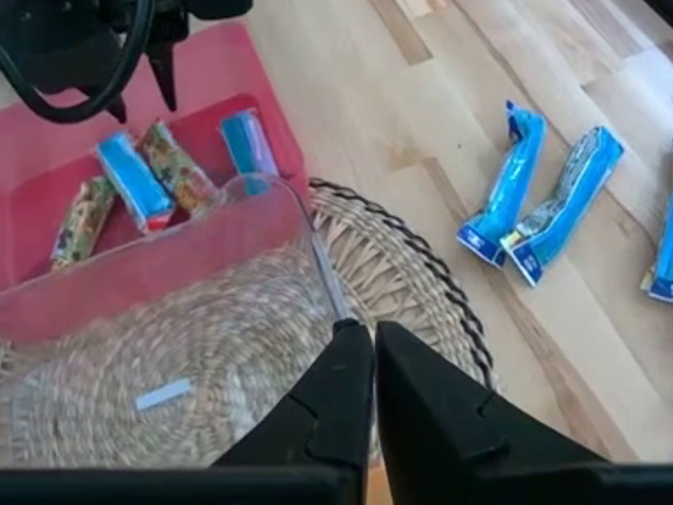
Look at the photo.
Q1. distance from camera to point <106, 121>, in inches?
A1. 19.3 inches from the camera.

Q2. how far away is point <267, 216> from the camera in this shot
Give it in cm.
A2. It's 38.3 centimeters away.

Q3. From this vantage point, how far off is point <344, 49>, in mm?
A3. It's roughly 515 millimeters from the lens.

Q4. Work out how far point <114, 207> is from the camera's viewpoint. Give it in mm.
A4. It's 454 millimeters away.

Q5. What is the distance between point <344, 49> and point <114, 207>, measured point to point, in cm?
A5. Roughly 24.4 centimeters.

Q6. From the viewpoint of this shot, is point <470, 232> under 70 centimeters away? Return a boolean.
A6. True

